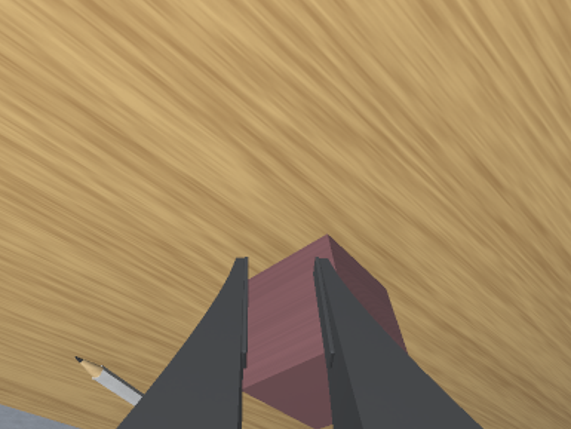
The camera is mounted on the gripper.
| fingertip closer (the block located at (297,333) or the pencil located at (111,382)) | The block |
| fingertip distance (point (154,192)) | 5.6cm |
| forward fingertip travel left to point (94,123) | 3.3cm |
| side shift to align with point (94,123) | 6.0cm left |
